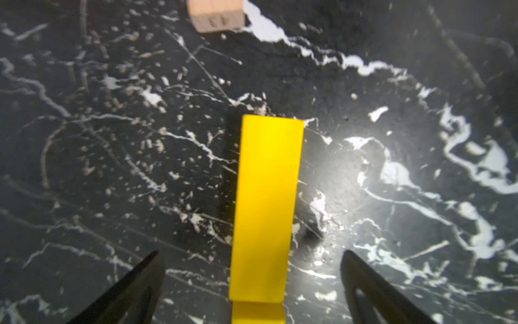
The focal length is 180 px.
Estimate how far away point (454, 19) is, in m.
0.10
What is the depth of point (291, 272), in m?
0.11
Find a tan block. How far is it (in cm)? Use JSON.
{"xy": [216, 16], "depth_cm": 8.4}
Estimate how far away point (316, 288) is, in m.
0.11
